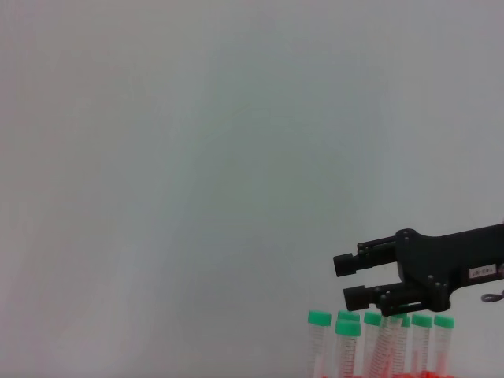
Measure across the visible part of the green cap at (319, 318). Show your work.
Physical span ≈ 1.6 cm
Edge pixels: (308, 316), (330, 320)
Apparent span = √((330 - 308)² + (320 - 316)²) = 22 px
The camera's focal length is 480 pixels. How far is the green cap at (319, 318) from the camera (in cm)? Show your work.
Depth = focal length · physical span / apparent span = 480 · 1.6 / 22 = 34.9 cm
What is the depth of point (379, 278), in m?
0.649
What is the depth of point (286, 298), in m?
0.615
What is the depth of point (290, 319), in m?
0.619
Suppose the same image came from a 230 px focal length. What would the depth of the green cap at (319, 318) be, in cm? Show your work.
Depth = focal length · physical span / apparent span = 230 · 1.6 / 22 = 16.7 cm
